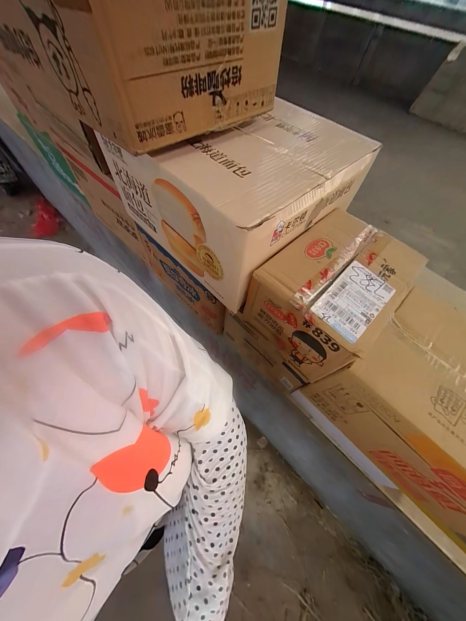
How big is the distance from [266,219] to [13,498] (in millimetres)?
317

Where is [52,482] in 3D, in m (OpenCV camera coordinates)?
(-0.113, 0.108, 0.136)

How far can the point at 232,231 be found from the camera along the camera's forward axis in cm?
27.3

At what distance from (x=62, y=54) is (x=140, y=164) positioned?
0.12m

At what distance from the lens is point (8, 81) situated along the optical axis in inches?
22.55

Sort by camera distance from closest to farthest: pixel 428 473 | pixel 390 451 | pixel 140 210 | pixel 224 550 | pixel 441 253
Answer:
pixel 224 550
pixel 428 473
pixel 390 451
pixel 140 210
pixel 441 253

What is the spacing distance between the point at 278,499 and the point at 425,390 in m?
1.19

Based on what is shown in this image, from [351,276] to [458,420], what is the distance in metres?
0.23

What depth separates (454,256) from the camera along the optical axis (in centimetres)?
186.5

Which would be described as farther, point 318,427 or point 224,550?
point 318,427

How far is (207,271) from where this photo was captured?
405mm

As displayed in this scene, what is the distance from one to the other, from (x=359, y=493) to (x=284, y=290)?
66.9 centimetres

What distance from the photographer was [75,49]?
22.7 centimetres

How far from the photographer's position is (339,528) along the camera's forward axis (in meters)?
1.05

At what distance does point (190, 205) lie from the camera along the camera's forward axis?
0.30m

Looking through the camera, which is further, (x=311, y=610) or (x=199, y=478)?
(x=311, y=610)

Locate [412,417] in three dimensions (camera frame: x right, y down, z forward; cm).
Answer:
(23.8, 14.1, 28.7)

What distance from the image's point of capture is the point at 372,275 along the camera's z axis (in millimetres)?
338

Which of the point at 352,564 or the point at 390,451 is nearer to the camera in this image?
the point at 390,451

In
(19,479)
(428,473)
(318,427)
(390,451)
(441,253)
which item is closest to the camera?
(19,479)

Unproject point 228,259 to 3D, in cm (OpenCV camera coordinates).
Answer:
(-0.7, -7.6, 32.4)

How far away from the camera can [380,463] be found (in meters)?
0.40

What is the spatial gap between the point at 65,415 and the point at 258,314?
0.32 m
